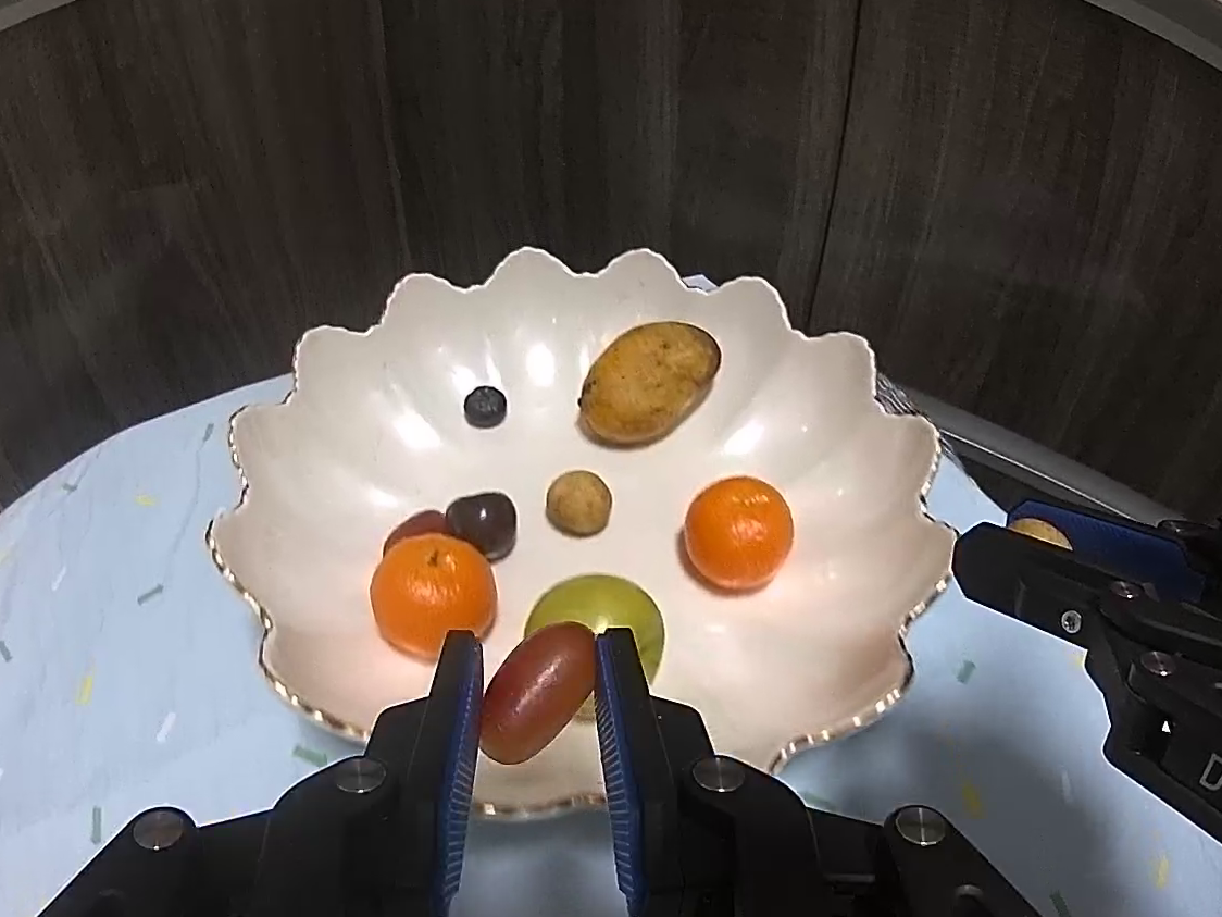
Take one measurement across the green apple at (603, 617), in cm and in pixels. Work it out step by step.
Physical size ≈ 4.4 cm
Edge pixels: (542, 594), (664, 641)
Apparent size = √((664 − 542)² + (641 − 594)²) = 131 px
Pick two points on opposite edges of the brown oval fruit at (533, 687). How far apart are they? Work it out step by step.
Physical size ≈ 1.6 cm
Edge pixels: (503, 663), (570, 718)
Apparent size = √((570 − 503)² + (718 − 663)²) = 87 px
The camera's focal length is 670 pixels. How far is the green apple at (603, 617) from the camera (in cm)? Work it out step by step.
Distance from the camera = focal length × physical size ÷ apparent size = 670 × 4.4 ÷ 131 = 22.5 cm
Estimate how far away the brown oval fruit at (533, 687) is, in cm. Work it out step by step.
Distance from the camera = focal length × physical size ÷ apparent size = 670 × 1.6 ÷ 87 = 12.3 cm
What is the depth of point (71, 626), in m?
0.259
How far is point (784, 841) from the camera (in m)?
0.064
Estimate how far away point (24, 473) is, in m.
0.360
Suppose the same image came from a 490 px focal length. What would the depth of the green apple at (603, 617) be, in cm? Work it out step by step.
Distance from the camera = focal length × physical size ÷ apparent size = 490 × 4.4 ÷ 131 = 16.5 cm
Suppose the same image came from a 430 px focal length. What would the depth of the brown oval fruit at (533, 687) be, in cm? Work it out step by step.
Distance from the camera = focal length × physical size ÷ apparent size = 430 × 1.6 ÷ 87 = 7.9 cm
